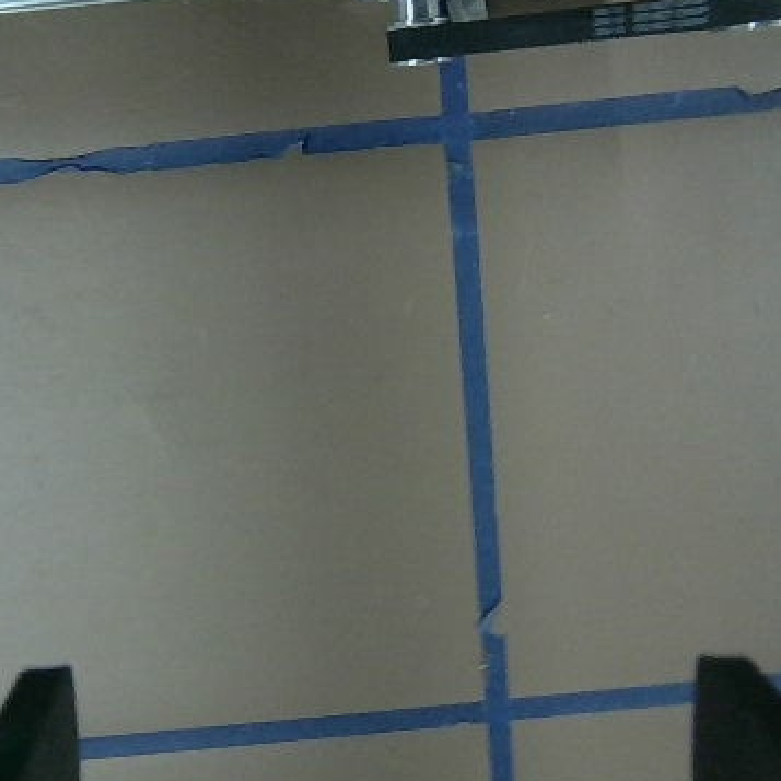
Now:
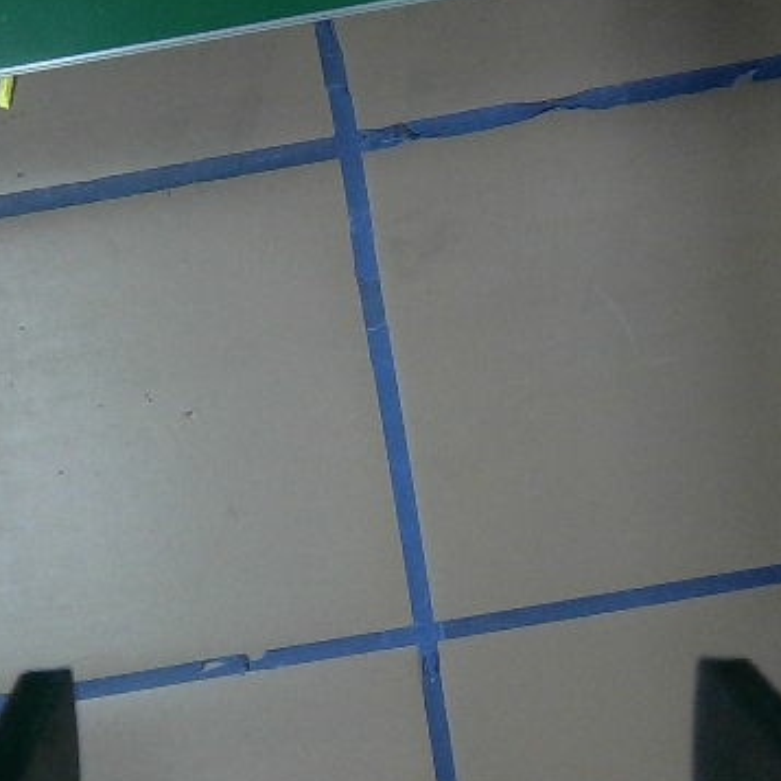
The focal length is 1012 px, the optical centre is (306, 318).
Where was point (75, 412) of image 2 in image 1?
out of view
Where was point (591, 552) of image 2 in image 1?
[122, 685]
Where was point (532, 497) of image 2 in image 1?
[51, 619]
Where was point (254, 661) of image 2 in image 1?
out of view
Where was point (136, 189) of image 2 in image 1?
out of view
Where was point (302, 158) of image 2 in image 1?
out of view
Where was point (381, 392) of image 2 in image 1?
out of view
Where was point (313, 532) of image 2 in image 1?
out of view
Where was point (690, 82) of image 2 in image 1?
[230, 148]
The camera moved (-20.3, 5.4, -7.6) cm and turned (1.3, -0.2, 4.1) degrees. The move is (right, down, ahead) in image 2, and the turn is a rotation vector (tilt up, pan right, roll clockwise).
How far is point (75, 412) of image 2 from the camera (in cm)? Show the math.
Match in image 1: out of view, so can't triangulate
Estimated depth ≈ 47.8 cm
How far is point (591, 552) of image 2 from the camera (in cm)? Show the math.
Match in image 1: (122, 685)
Lens distortion: small
With the camera's turn undone = (122, 685) rotated by (-1.3, 0.2, -4.1) degrees = (152, 723)
Shift in x = 152 - 591 = -439 px
Pixels from centre = 152 - 306 = -154 px
Depth = (focal length · move right - pixels from centre · move ahead) / shift = (1012 · (-20.3) - (-154) · (-7.6)) / (-439) = (-20543.6 - 1170.4) / (-439) = -21714 / (-439) = 49.5 cm
